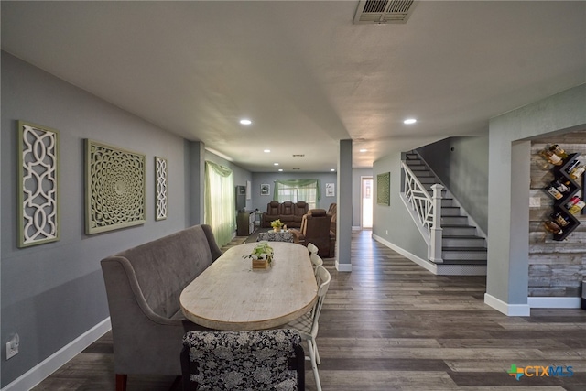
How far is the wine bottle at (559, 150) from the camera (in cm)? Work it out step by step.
Endpoints: (550, 145), (566, 156)
True size ~ 22.2 cm
Apparent size = sqrt((566 - 550)**2 + (156 - 145)**2) = 19 px
Focal length ~ 270 px
Distance from the camera = focal length * true size / apparent size = 270 * 22.2 / 19 = 315.5 cm
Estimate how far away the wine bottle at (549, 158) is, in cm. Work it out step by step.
Endpoints: (539, 152), (562, 162)
True size ~ 28.2 cm
Apparent size = sqrt((562 - 539)**2 + (162 - 152)**2) = 25 px
Distance from the camera = focal length * true size / apparent size = 270 * 28.2 / 25 = 304.6 cm
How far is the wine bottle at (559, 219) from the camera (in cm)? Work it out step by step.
Endpoints: (552, 214), (567, 225)
True size ~ 21.5 cm
Apparent size = sqrt((567 - 552)**2 + (225 - 214)**2) = 19 px
Distance from the camera = focal length * true size / apparent size = 270 * 21.5 / 19 = 305.5 cm
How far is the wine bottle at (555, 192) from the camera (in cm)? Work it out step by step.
Endpoints: (547, 186), (561, 198)
True size ~ 21.1 cm
Apparent size = sqrt((561 - 547)**2 + (198 - 186)**2) = 18 px
Distance from the camera = focal length * true size / apparent size = 270 * 21.1 / 18 = 316.5 cm
